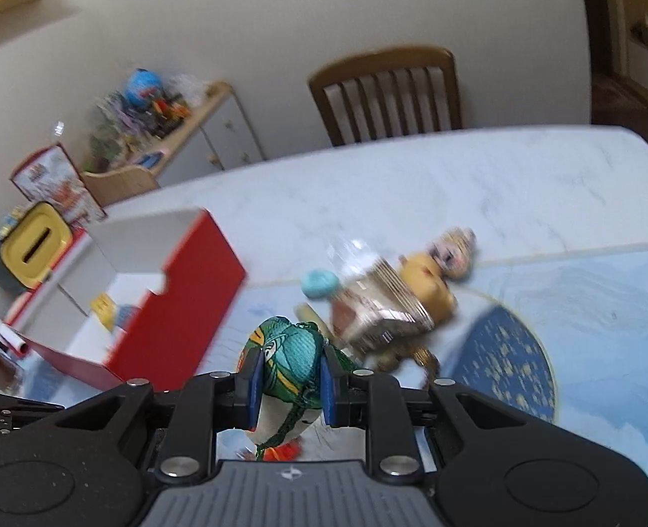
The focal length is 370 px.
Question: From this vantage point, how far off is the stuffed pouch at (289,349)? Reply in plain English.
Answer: It's about 133 millimeters away.

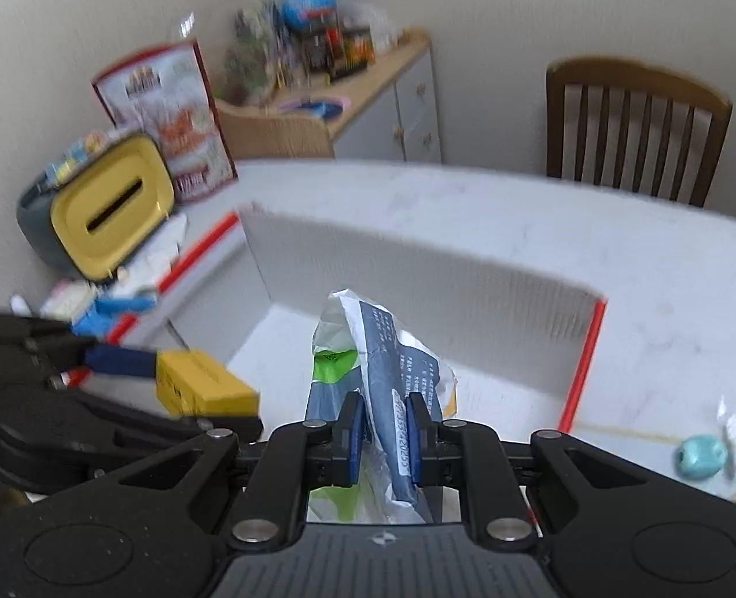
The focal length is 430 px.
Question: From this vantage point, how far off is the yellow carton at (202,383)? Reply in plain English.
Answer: It's about 206 millimeters away.

